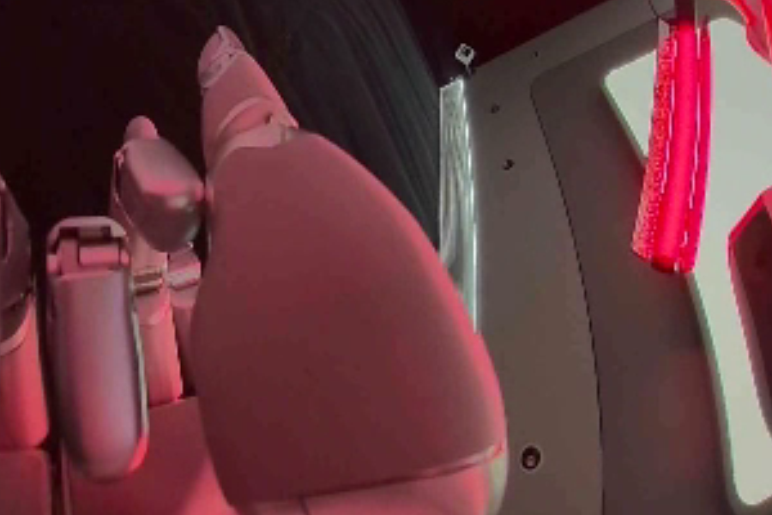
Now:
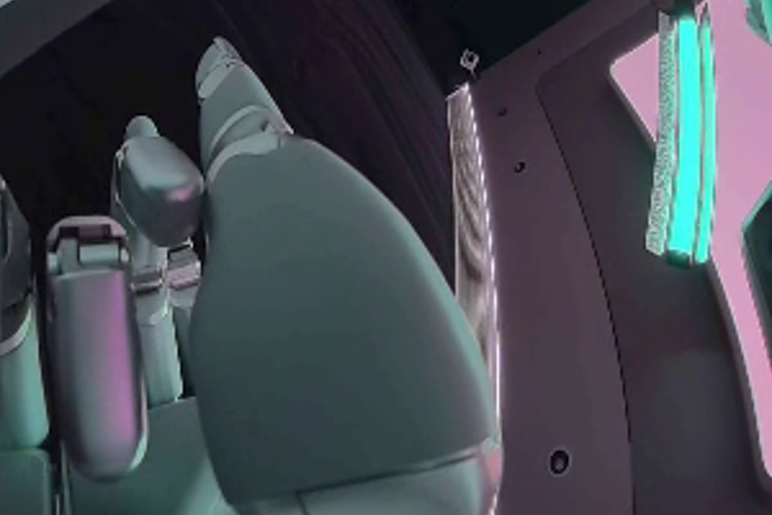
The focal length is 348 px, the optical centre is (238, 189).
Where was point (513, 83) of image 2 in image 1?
[507, 82]
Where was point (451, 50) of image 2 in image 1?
[448, 41]
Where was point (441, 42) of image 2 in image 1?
[438, 32]
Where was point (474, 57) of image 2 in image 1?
[470, 52]
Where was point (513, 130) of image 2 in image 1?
[504, 127]
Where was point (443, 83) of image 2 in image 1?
[438, 74]
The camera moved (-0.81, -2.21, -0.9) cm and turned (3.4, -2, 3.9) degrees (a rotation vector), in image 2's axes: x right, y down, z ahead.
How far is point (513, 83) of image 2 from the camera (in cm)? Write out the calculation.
Match in image 1: (507, 82)
Lens distortion: too large to triangulate
Depth by eye ~ 201.0 cm
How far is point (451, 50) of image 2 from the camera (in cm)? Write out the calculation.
Match in image 1: (448, 41)
Lens distortion: too large to triangulate
Depth by eye ~ 235.6 cm
